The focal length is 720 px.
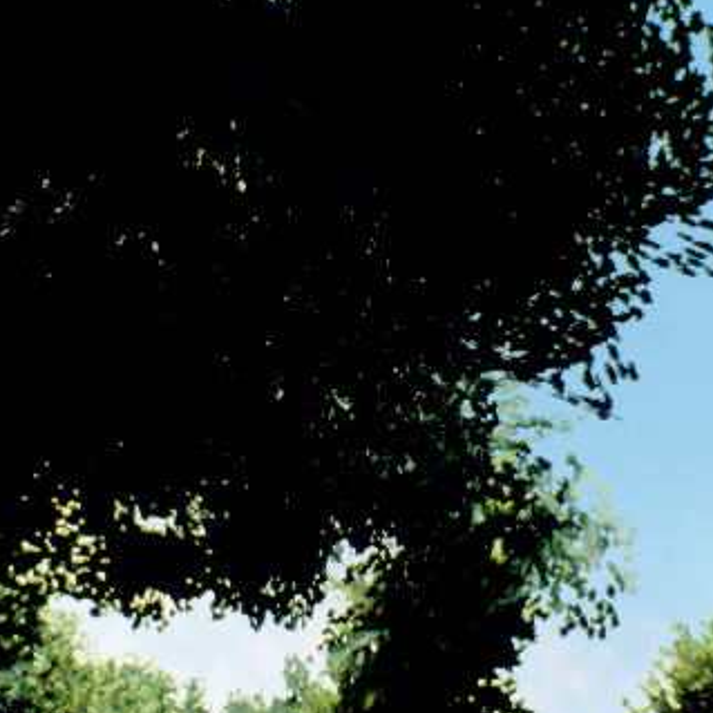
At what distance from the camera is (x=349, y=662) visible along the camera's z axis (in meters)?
23.0

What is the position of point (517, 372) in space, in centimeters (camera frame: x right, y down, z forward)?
(287, 29, 1290)

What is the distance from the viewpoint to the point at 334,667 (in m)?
19.5

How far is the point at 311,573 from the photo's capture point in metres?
20.2

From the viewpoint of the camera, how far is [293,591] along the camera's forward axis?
20.1m

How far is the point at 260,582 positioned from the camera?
20.1m

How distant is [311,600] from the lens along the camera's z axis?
65.6ft

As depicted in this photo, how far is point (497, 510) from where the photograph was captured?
25122 mm

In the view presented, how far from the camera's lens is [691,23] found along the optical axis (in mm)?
13272

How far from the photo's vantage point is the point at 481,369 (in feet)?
45.5
